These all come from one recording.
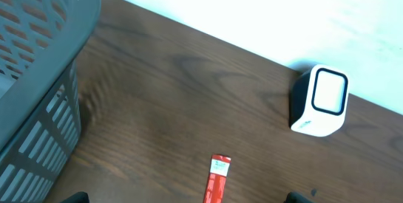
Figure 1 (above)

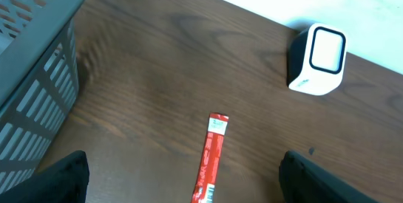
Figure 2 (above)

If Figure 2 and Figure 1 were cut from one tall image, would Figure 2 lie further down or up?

down

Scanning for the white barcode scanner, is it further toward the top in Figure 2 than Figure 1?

yes

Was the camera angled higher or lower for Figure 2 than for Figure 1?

lower

